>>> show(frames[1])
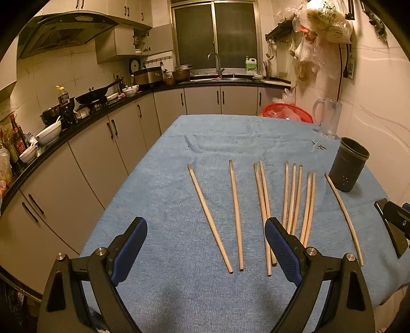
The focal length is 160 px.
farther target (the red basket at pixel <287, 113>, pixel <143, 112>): pixel <143, 112>
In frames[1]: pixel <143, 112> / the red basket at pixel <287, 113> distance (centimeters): 125.0
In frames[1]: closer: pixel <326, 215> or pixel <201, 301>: pixel <201, 301>
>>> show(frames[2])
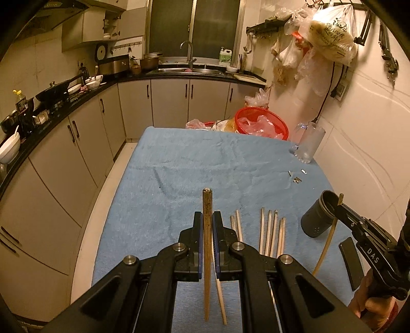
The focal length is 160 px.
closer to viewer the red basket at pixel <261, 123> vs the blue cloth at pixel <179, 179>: blue cloth
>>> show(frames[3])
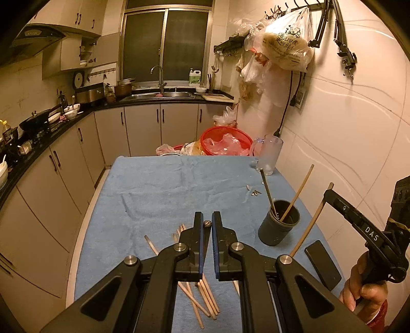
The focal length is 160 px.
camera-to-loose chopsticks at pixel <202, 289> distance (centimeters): 26.3
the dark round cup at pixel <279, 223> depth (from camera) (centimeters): 31.0
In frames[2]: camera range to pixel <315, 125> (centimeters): 46.0
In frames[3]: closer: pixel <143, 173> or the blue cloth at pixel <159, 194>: blue cloth at pixel <159, 194>
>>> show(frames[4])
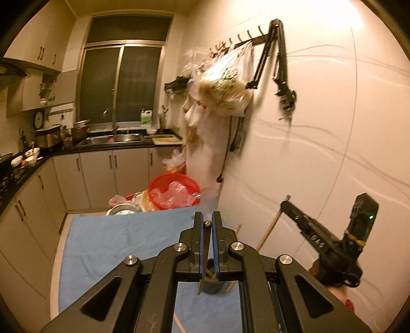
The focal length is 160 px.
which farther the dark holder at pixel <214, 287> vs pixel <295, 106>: pixel <295, 106>
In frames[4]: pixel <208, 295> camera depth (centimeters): 37.0
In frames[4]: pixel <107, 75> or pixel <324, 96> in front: pixel <324, 96>
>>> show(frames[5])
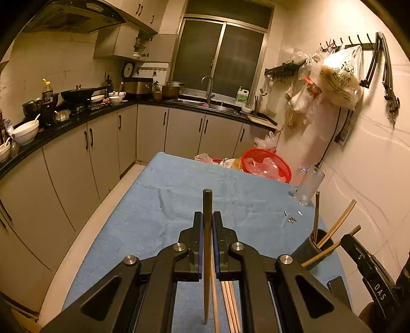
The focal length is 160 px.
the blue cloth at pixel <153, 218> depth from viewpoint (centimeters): 36.3
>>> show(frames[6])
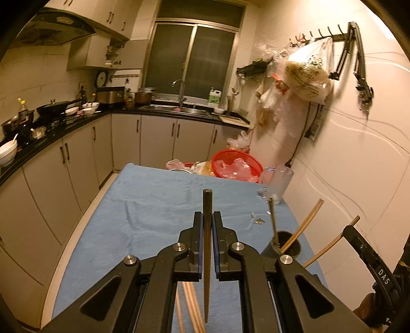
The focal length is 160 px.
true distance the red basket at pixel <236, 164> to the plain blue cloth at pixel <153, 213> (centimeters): 59.8
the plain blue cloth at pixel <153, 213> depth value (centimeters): 44.0
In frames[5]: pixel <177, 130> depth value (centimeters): 154.3
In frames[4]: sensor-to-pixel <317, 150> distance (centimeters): 38.6
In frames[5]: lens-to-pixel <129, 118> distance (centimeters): 134.0
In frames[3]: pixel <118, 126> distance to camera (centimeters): 138.4
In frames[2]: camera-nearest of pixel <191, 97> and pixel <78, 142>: pixel <78, 142>
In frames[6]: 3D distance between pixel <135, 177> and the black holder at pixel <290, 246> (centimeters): 56.0
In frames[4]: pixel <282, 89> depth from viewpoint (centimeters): 43.7
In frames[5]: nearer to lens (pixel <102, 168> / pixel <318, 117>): pixel <318, 117>
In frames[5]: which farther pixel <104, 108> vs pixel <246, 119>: pixel <246, 119>
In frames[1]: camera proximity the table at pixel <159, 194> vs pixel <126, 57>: table at pixel <159, 194>
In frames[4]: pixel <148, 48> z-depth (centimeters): 145.0
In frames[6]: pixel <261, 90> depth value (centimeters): 113.3
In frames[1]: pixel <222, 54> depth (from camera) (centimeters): 160.0
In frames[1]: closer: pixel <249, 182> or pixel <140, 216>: pixel <140, 216>
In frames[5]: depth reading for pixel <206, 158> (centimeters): 103.1
